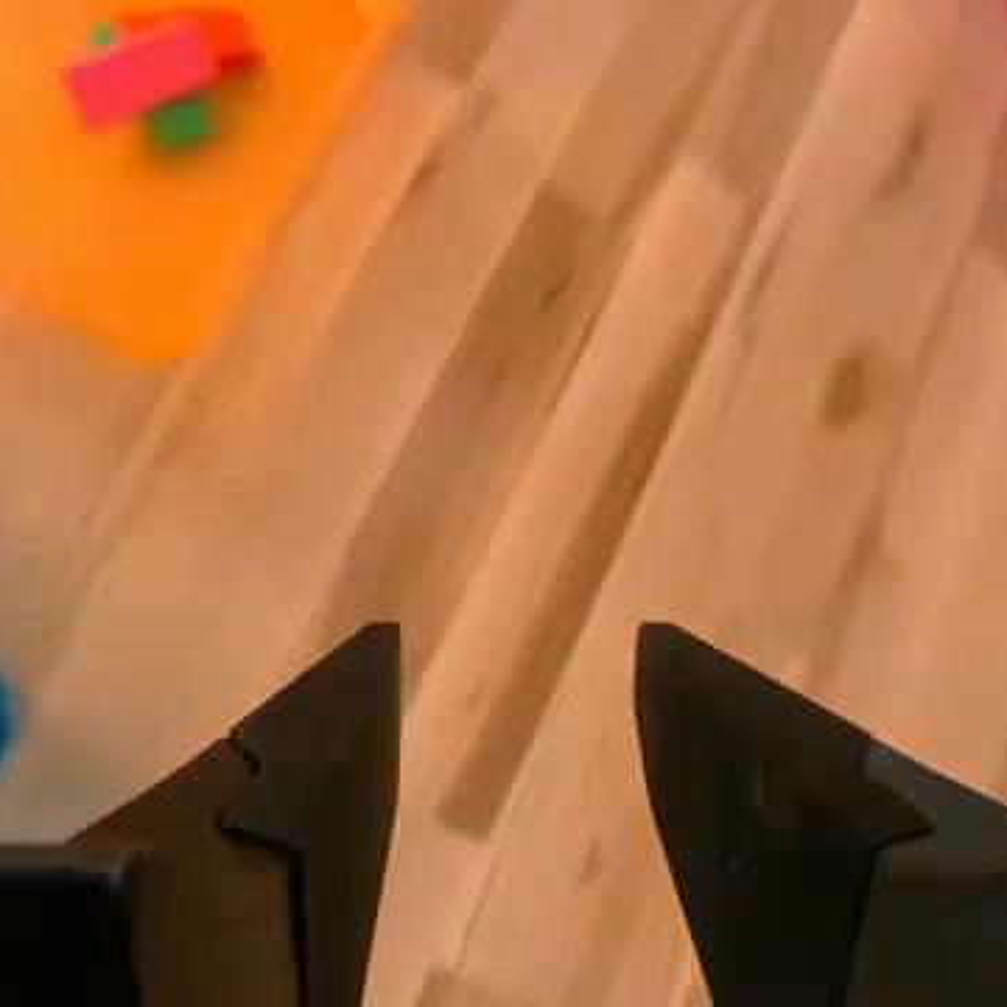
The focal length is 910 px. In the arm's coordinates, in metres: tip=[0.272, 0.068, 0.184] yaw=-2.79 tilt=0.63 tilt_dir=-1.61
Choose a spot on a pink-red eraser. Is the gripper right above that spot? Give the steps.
Pink-red eraser: pixel (155, 68)
Spot straight below the gripper: (326, 702)
Gap right in the image ≈ -0.067 m
Gap up in the image ≈ 0.208 m
Image right, in the arm's axes = (cos(yaw), sin(yaw)) = (cos(-2.79), sin(-2.79)) = (-0.939, -0.344)
Image up, in the arm's axes = (-sin(yaw), cos(yaw)) = (0.344, -0.939)
Move = gap right × image right + gap up × image up = -0.067 × (-0.939, -0.344) + 0.208 × (0.344, -0.939) = (0.134, -0.172) m
Goal = tip + move = (0.272, 0.068) + (0.134, -0.172) = (0.406, -0.104) m
Distance to move = √(0.134² + (-0.172)²) = 0.218 m
Lined up (within 0.02 m)? 0.218 ≥ 0.02, so no
